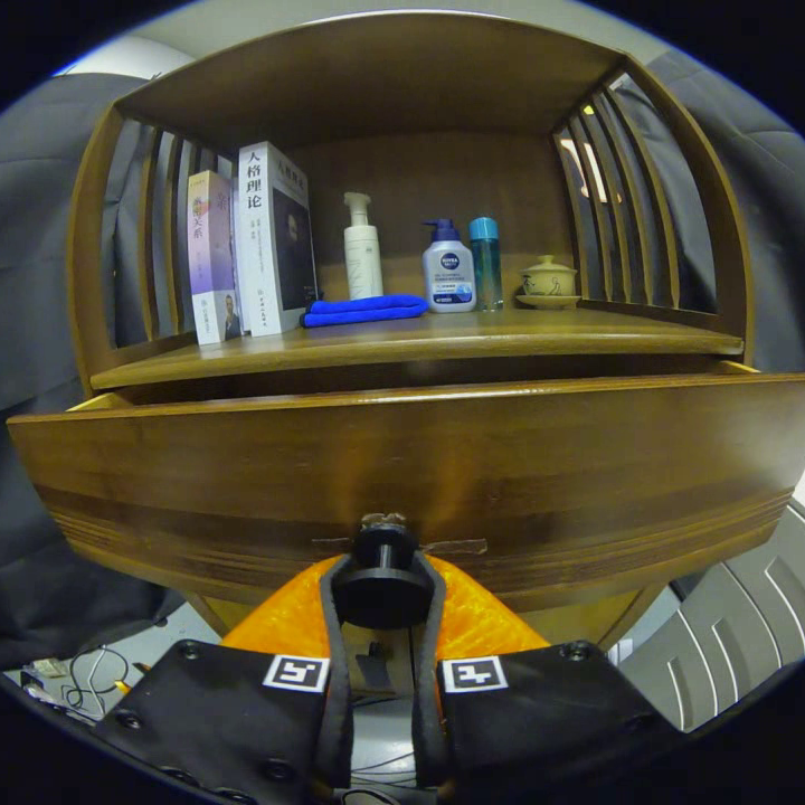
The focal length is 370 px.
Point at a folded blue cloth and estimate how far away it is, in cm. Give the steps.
Pixel: (366, 310)
Opposite edges: (302, 315), (427, 303)
Span in pixels = sqrt((427 - 302)^2 + (315 - 303)^2) = 126 px
True span ≈ 13.6 cm
Depth = focal length * true span / span in pixels = 370 * 13.6 / 126 = 39.9 cm
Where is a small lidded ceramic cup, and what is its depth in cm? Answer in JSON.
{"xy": [548, 281], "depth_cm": 40.1}
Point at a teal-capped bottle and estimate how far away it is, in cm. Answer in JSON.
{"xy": [484, 264], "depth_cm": 40.6}
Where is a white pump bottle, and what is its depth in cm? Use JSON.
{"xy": [362, 249], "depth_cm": 40.6}
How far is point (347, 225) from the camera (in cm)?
47.4
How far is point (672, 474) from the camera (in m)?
0.12
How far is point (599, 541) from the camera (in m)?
0.14
